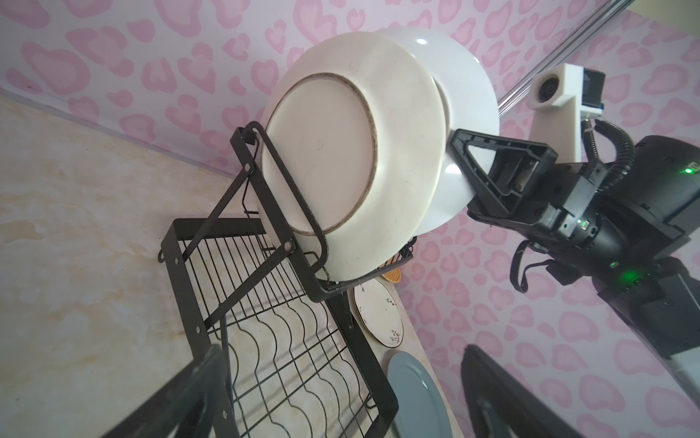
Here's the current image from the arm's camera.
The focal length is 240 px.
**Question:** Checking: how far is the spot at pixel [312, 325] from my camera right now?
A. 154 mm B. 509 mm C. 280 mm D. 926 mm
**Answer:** B

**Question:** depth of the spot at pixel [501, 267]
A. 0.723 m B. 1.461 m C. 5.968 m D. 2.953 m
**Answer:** A

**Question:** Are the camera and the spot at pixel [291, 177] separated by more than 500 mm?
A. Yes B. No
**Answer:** B

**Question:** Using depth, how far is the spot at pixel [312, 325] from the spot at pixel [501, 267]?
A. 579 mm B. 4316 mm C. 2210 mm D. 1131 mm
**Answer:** A

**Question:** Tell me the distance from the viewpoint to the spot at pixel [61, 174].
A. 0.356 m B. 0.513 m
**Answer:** A

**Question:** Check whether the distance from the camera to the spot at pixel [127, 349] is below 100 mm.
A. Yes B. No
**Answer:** B

